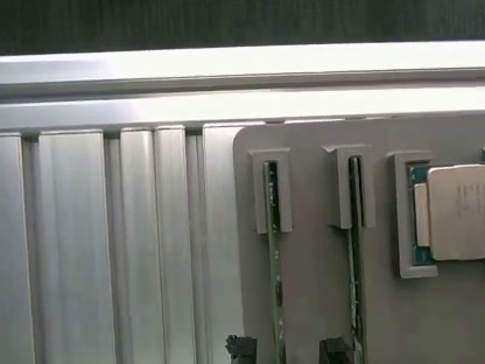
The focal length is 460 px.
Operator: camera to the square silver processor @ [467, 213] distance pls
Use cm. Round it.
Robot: 20 centimeters.
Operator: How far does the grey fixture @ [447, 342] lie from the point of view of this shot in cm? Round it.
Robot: 21 centimeters.
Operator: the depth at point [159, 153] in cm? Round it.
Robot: 23 centimeters.
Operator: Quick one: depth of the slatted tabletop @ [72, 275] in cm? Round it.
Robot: 23 centimeters.
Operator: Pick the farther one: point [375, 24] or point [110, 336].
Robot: Point [375, 24].
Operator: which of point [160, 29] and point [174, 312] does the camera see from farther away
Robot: Point [160, 29].
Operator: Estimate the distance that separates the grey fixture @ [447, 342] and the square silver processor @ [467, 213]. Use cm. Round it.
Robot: 7 centimeters.
